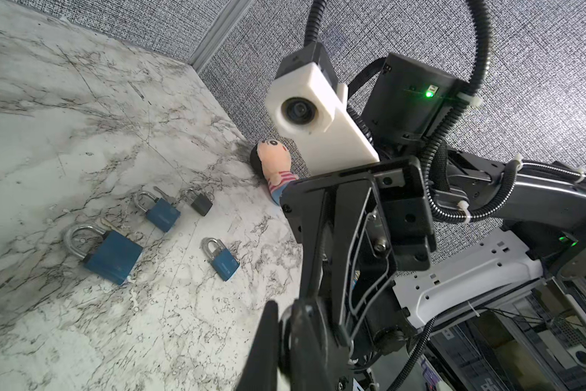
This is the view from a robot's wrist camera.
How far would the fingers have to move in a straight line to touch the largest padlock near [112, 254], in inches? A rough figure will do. 10 inches
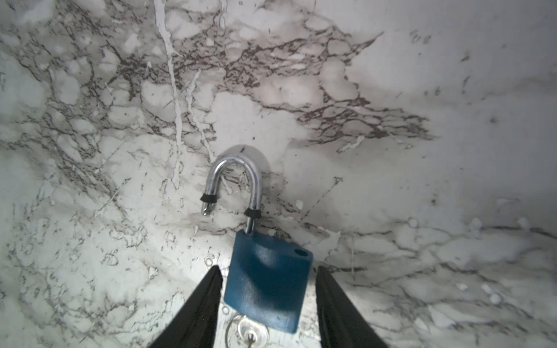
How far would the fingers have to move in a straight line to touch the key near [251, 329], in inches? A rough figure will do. 2 inches
